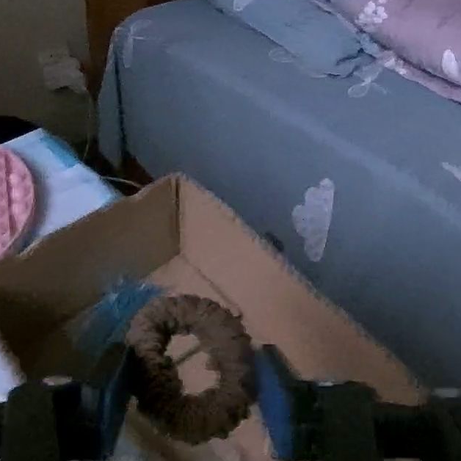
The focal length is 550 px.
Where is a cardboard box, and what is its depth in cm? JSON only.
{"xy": [169, 235], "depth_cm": 32.5}
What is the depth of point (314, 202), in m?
0.726
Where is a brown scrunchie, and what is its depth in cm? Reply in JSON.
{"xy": [194, 418], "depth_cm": 12.5}
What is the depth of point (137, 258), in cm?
31.6
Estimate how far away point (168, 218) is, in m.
0.316
